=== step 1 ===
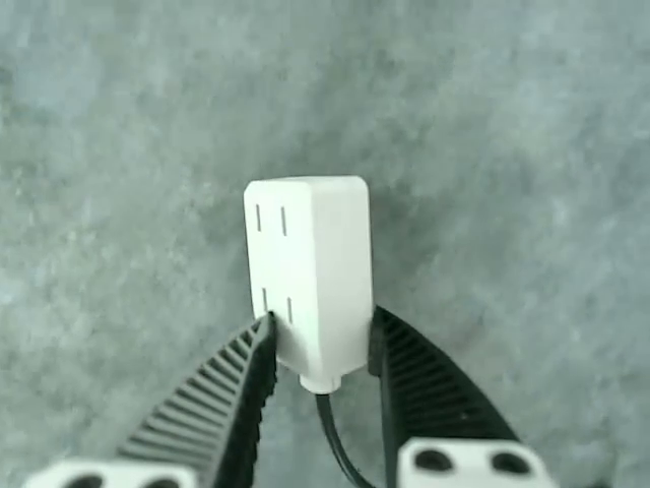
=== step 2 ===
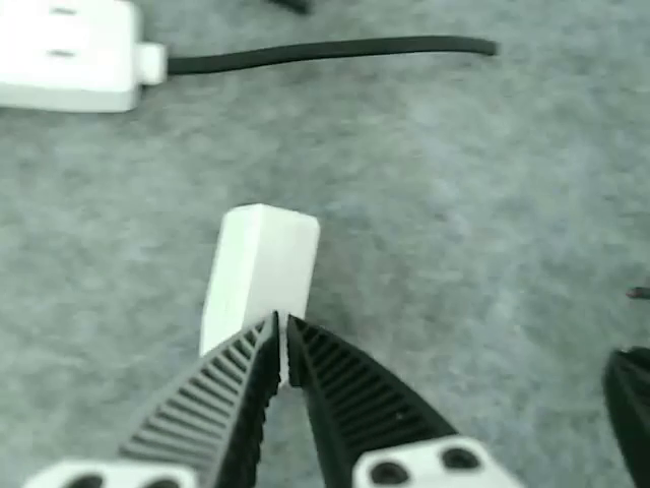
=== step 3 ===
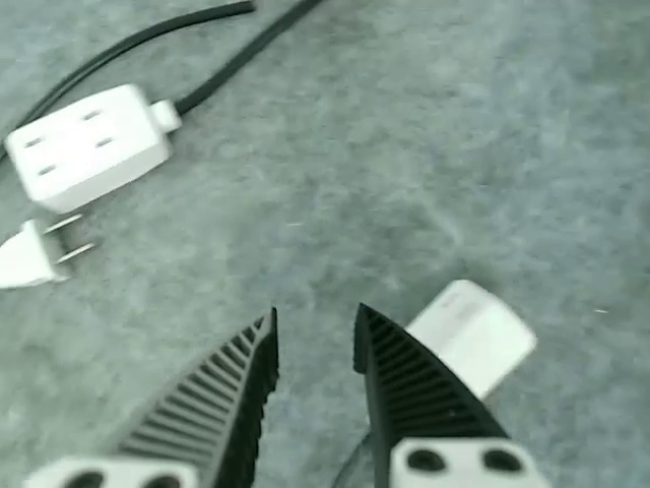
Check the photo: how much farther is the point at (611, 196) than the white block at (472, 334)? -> 2.6 centimetres
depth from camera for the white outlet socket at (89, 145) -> 16.3 centimetres
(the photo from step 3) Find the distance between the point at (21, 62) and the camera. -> 19.3 centimetres
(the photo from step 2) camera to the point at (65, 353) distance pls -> 13.4 centimetres
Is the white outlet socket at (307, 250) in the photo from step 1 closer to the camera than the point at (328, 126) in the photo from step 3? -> yes
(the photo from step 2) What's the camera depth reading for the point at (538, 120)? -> 18.6 centimetres
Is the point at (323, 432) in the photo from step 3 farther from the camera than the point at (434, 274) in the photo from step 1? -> yes
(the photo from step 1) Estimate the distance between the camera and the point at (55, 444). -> 12.9 centimetres
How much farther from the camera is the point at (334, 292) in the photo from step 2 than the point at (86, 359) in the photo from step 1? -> 2.9 centimetres
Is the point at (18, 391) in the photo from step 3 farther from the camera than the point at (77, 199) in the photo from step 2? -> yes
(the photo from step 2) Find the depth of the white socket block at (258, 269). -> 12.4 centimetres
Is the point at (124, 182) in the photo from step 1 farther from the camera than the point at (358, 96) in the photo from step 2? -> no
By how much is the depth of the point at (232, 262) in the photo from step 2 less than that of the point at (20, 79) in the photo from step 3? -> 6.0 centimetres
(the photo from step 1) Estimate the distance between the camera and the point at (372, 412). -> 14.1 centimetres
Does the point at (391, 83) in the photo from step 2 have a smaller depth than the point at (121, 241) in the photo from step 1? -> no
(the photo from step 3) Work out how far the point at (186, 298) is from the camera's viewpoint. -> 17.3 centimetres
